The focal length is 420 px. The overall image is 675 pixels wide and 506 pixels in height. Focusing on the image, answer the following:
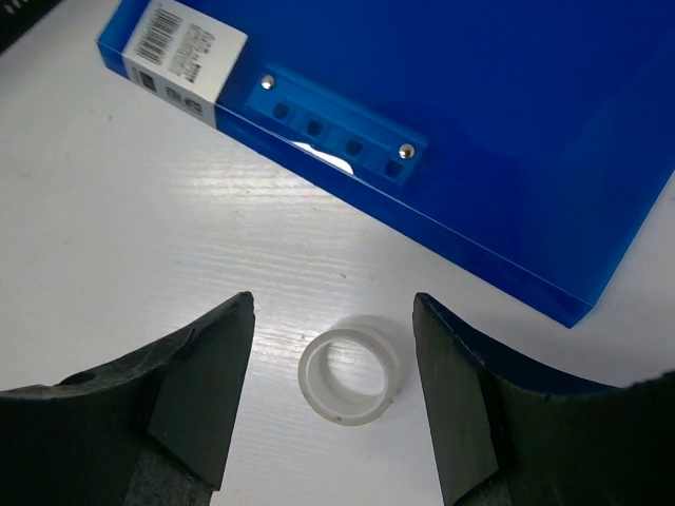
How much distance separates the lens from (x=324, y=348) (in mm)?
230

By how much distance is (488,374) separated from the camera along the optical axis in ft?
0.249

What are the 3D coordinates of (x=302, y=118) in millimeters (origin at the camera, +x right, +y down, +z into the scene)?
(-24, -71, 222)

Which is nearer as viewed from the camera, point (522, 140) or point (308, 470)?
point (522, 140)

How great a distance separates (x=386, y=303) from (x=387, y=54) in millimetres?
131

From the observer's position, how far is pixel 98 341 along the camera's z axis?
0.266 meters

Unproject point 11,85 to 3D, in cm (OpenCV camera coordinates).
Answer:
(-23.2, -11.4, 28.4)

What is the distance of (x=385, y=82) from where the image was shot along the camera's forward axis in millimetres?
215

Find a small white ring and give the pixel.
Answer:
(316, 385)

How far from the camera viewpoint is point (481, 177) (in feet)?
0.668

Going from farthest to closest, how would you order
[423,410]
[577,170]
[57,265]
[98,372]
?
[57,265]
[423,410]
[577,170]
[98,372]

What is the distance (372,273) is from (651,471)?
187mm

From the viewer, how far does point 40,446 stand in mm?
51

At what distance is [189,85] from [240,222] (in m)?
0.083

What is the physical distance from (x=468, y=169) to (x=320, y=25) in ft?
0.369

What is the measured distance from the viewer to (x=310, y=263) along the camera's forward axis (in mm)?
232

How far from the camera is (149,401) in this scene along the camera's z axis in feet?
0.234

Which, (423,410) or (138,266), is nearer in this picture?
(423,410)
